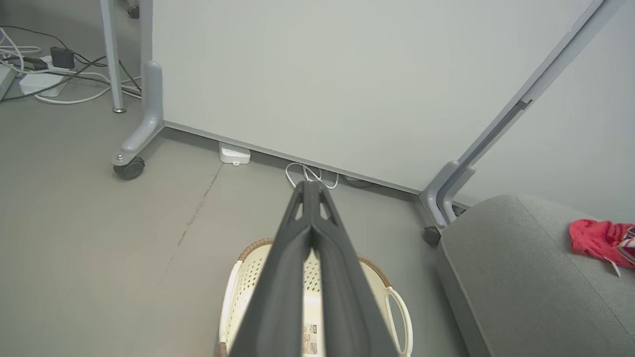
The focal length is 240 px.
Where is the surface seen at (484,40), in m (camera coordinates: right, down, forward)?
(0.416, -0.326, 0.594)

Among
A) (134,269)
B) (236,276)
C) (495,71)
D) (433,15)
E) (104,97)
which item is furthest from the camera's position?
(104,97)

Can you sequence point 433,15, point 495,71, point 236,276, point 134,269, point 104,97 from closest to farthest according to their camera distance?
point 236,276
point 134,269
point 433,15
point 495,71
point 104,97

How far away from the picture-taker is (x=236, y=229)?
24.39 inches

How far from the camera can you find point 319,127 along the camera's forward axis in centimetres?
73.9

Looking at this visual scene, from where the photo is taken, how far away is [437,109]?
0.71 meters

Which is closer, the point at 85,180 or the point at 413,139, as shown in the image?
the point at 85,180

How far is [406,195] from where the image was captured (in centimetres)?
101.2

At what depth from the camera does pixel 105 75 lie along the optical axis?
0.89m

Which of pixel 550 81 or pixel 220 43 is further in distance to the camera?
pixel 550 81

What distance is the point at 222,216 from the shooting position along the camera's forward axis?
24.89 inches

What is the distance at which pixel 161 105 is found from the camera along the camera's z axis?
0.68 meters

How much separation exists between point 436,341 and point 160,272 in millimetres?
651

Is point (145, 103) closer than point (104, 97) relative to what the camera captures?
Yes

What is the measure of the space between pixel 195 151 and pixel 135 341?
525mm

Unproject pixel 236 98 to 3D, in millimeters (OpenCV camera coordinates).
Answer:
(-226, -201, 678)

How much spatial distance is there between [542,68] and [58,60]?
154.2 centimetres

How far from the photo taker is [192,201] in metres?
0.63

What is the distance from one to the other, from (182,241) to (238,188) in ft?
0.72

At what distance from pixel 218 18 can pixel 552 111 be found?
0.98 m

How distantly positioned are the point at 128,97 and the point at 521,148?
4.555 ft

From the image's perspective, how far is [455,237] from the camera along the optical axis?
637 millimetres

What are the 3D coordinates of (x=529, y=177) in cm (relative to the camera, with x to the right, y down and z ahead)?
(78.9, 2.6, 88.7)
